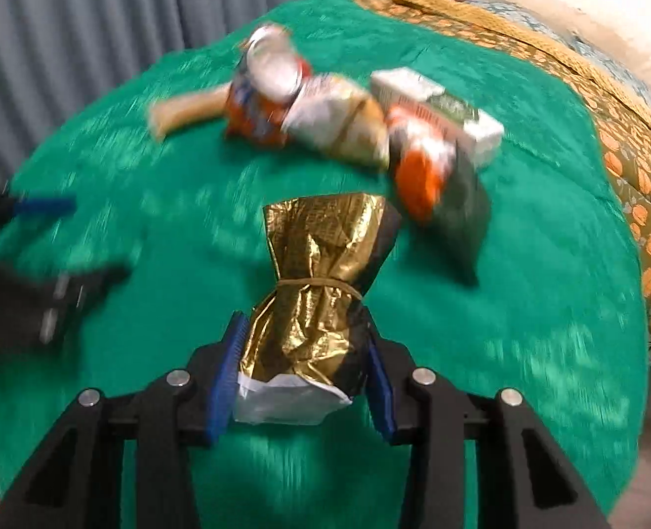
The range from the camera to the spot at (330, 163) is 207 millimeters.
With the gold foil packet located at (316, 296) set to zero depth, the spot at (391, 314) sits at 41 millimeters.
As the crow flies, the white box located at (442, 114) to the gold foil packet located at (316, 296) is 176 millimeters.
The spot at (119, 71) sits 821 millimeters from the camera.
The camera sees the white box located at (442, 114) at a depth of 193 millimeters.
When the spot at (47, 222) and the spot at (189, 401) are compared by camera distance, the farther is the spot at (47, 222).
